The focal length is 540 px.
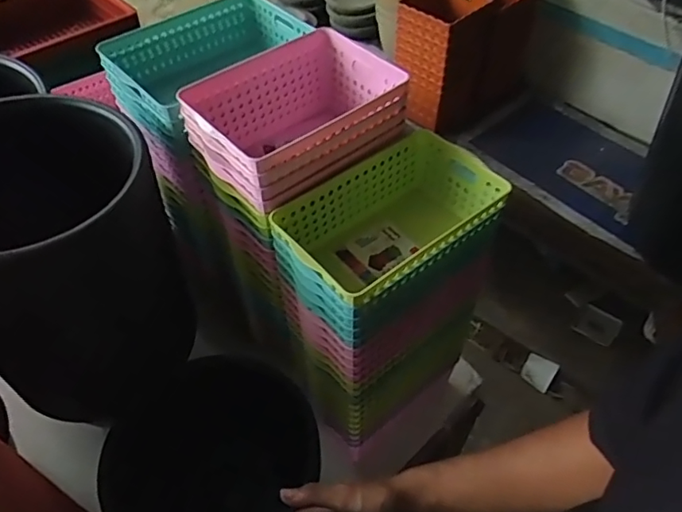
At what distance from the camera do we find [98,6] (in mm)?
1461

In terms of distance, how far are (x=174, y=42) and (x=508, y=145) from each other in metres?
0.973

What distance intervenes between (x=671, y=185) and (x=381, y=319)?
893mm

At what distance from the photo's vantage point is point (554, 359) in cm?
159.1

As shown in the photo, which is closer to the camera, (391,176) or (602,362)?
(391,176)

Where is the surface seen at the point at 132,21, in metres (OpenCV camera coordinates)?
(-0.528, -0.592, 1.357)

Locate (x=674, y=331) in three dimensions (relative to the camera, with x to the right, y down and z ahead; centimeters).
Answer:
(83.1, 18.7, 133.7)

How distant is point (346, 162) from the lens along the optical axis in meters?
0.700

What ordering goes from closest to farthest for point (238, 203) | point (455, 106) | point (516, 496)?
point (516, 496), point (238, 203), point (455, 106)

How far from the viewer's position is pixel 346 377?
28.25 inches

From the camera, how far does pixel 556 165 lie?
1.439 meters

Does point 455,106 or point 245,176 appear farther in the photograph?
point 455,106

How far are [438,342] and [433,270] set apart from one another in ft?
0.647

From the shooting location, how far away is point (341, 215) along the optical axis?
0.740 m

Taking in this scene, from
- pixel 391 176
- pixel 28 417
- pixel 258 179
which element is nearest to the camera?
pixel 258 179

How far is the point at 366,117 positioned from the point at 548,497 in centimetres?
46.6

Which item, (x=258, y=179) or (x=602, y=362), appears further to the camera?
(x=602, y=362)

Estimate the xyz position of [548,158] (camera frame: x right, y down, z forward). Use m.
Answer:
(0.561, -0.264, 1.452)

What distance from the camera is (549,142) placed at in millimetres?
1496

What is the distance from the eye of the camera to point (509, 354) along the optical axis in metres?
1.624

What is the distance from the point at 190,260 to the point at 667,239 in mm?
1049

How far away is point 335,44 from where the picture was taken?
0.777 meters

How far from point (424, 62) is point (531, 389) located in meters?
0.969
